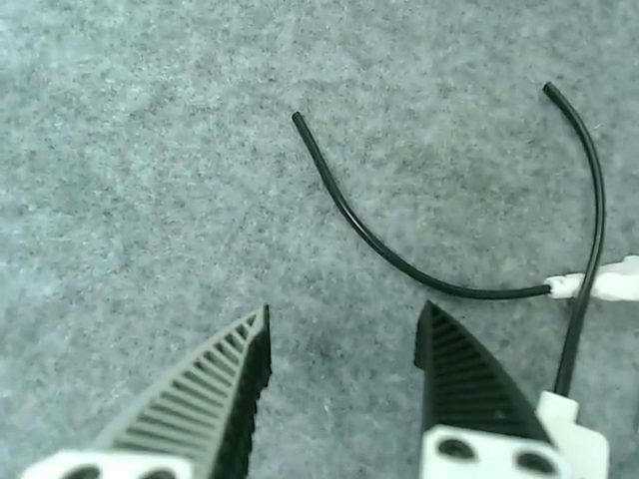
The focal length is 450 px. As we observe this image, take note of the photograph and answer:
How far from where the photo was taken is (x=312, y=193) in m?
0.200

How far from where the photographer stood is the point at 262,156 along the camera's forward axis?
0.200 meters

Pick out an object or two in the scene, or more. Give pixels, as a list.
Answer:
- bare gray table (150, 150)

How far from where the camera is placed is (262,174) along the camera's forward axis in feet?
0.656

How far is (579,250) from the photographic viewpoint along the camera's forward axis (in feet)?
0.686
